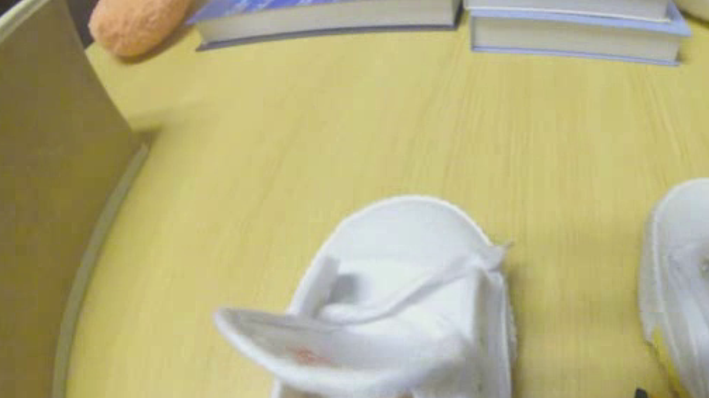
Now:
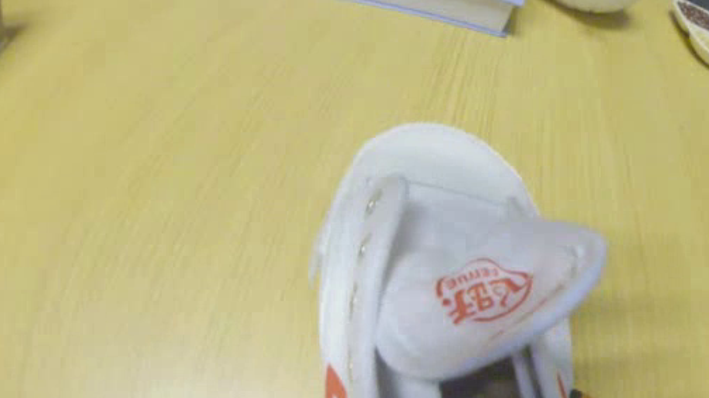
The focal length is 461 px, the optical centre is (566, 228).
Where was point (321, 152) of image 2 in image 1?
[594, 206]
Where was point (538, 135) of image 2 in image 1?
out of view
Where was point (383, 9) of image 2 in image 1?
[562, 56]
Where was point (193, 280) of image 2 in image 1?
[533, 341]
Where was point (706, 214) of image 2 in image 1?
out of view
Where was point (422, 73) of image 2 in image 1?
[635, 115]
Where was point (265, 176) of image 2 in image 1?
[556, 237]
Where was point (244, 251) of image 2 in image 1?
[570, 306]
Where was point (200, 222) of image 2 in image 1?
[516, 290]
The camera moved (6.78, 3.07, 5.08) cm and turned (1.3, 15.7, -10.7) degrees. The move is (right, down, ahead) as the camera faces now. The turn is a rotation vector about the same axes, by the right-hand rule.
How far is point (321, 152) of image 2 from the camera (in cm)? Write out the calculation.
Same point in image 1: (594, 206)
Lens distortion: too large to triangulate
Estimated depth ≈ 20.2 cm
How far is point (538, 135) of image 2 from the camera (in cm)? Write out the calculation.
Same point in image 1: out of view, so can't triangulate
Estimated depth ≈ 28.0 cm
